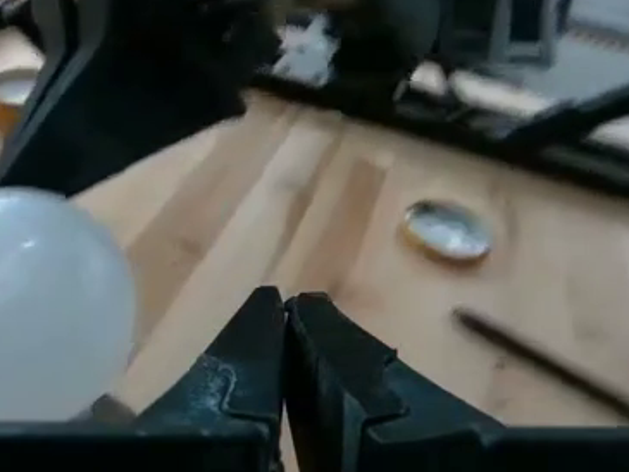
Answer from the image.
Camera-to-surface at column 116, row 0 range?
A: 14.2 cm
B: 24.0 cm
A

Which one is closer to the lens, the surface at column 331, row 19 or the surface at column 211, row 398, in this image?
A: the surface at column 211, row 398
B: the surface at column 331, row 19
A

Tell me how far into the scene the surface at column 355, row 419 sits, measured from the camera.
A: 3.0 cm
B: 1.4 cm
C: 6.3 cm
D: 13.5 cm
C

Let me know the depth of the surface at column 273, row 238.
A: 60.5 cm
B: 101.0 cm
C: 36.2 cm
C

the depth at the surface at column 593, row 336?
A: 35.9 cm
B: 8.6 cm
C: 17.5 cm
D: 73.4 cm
A

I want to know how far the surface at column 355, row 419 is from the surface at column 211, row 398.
1.6 cm

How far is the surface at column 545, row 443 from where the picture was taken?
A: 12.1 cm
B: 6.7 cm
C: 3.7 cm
C

